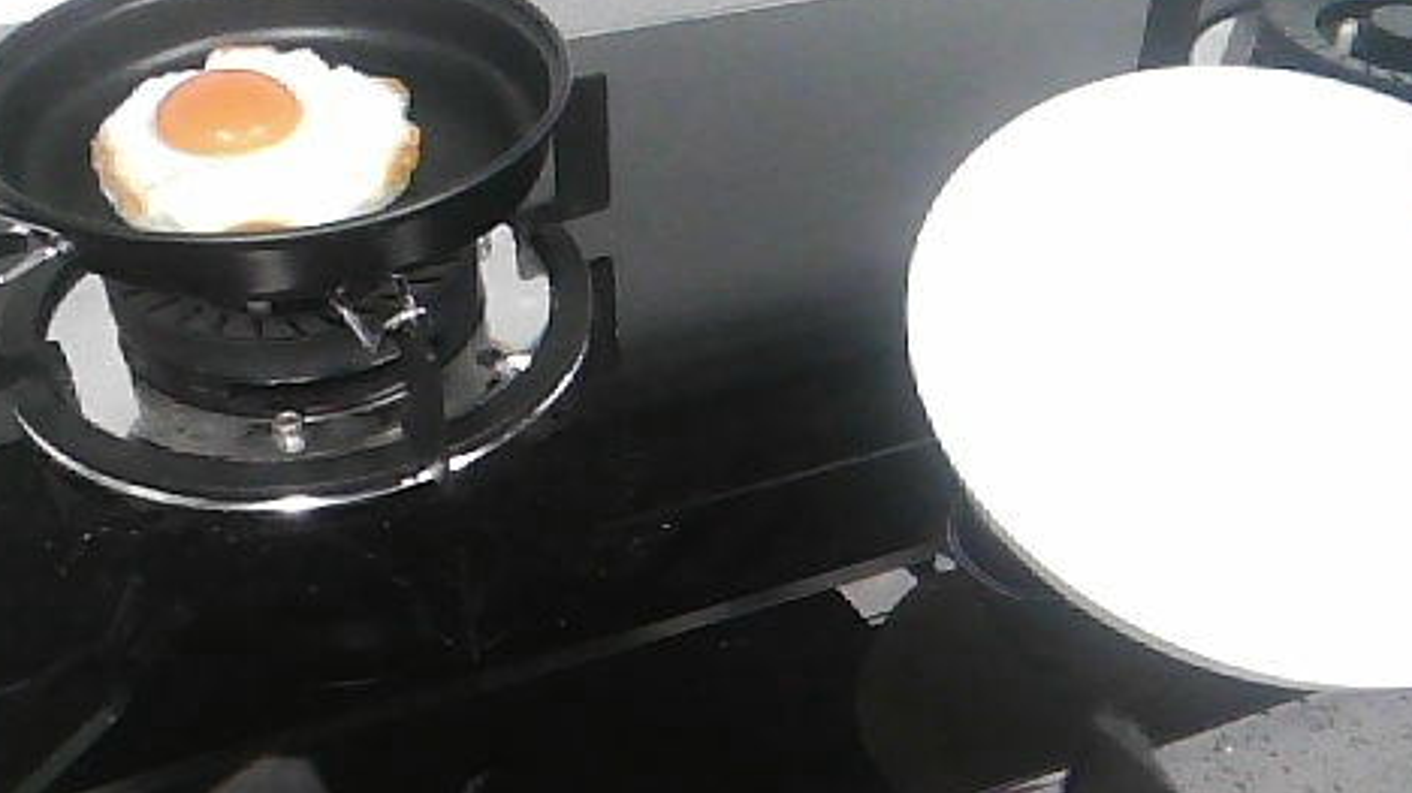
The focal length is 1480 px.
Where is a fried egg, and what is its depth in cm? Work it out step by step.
Pixel: (263, 137)
Opposite edges: (95, 138), (420, 138)
Size in pixels = 420 − 95 = 325 px
Real size ≈ 8.9 cm
Depth = focal length × real size / size in pixels = 1480 × 8.9 / 325 = 40.5 cm
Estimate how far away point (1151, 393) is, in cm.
35.9
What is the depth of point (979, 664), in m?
0.378
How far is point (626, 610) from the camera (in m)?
0.387
